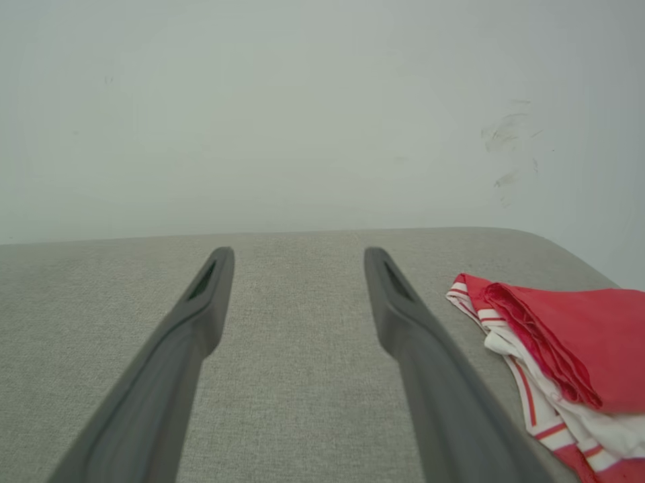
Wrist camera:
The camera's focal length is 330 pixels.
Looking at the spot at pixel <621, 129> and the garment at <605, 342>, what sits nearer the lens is the garment at <605, 342>.
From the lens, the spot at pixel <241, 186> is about 0.668 m away.
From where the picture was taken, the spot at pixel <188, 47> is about 0.554 m away.
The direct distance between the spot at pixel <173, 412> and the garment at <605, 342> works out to 0.299 m.
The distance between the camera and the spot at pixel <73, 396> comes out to 0.234 m.
